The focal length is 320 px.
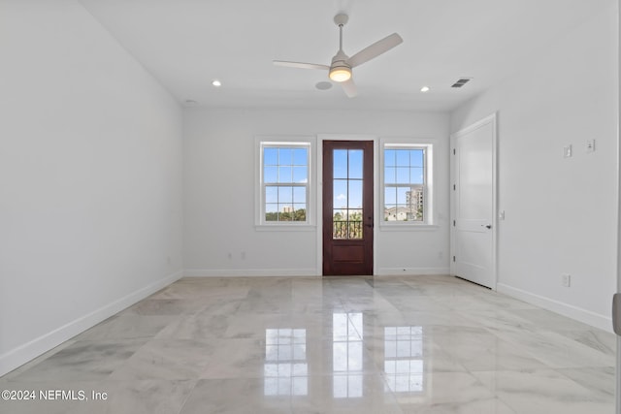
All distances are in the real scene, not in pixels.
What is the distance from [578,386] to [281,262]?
424 cm

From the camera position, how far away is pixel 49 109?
2.52 m

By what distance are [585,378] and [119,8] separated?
4572 mm

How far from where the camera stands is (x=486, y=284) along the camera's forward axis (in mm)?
4672

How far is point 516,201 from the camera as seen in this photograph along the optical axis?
407 cm

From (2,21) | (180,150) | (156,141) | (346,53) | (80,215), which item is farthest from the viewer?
(180,150)

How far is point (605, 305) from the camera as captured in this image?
2.91 m

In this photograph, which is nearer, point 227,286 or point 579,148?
point 579,148

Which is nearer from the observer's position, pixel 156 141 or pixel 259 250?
pixel 156 141

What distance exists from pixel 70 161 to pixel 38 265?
90cm

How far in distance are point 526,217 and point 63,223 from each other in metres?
4.80

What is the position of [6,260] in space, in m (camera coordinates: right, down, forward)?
(-1.99, 0.35, 2.11)

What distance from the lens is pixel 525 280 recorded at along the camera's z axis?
3.93 m

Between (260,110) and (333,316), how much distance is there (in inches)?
150

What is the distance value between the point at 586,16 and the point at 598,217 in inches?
74.8

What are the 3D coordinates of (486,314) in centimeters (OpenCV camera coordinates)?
(185, 113, 339)

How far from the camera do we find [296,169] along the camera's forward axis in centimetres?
575

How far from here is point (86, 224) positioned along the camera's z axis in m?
2.94

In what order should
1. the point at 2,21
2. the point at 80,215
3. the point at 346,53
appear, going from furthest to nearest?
the point at 346,53 → the point at 80,215 → the point at 2,21

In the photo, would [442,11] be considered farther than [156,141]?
No

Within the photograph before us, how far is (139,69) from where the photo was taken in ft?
13.0

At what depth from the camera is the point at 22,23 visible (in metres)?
2.28

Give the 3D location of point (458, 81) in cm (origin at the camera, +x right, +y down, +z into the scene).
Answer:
(207, -175, 452)
